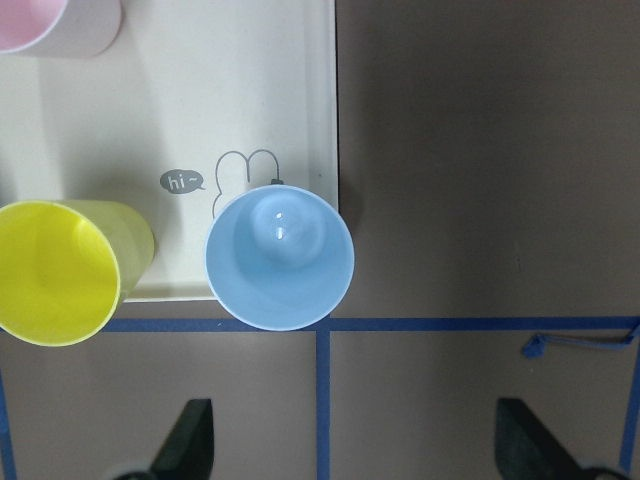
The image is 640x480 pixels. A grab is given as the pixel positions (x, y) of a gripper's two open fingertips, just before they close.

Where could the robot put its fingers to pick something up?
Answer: [[202, 271], [355, 283]]

